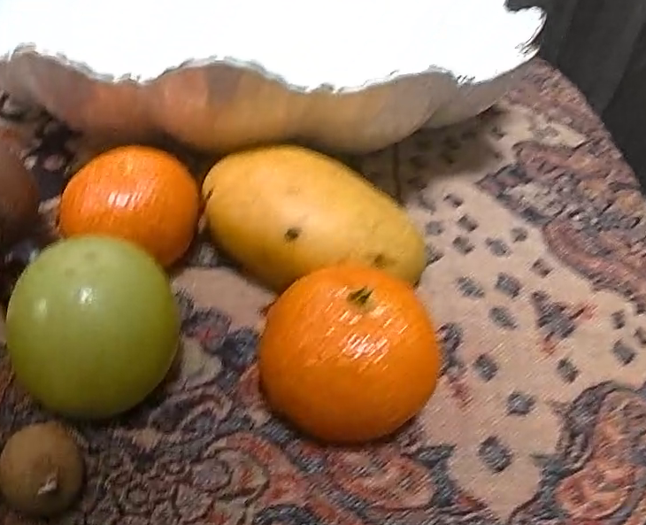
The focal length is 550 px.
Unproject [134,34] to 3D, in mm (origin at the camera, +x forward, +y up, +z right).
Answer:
(299, 145, -107)

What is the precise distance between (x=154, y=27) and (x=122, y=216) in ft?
0.677

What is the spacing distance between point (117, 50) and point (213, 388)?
0.226 meters

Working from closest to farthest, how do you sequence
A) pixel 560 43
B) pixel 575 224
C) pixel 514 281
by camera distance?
pixel 514 281, pixel 575 224, pixel 560 43

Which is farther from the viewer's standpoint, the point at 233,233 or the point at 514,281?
the point at 514,281

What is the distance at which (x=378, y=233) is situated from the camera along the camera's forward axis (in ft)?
0.544

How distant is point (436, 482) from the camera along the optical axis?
0.139 m

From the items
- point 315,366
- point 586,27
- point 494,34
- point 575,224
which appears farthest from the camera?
point 586,27

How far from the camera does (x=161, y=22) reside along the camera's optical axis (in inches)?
12.35

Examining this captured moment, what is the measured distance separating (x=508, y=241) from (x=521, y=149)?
0.079m

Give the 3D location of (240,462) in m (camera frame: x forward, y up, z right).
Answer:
(0.135, -0.052, -0.022)

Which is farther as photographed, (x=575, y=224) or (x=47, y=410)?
(x=575, y=224)

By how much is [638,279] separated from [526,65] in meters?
0.103

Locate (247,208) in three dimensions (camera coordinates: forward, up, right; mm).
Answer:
(165, 17, -22)

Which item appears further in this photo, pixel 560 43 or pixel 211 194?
pixel 560 43

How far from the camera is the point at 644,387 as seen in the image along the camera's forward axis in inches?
6.87

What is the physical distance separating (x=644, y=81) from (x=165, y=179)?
0.414 metres

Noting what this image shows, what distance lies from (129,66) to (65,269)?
0.188 metres

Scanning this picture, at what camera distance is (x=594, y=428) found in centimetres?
15.8

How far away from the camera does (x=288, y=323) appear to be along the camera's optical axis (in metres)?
0.134

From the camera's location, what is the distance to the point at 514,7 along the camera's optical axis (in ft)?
1.807

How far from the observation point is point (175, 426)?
0.139m

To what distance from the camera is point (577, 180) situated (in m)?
0.261
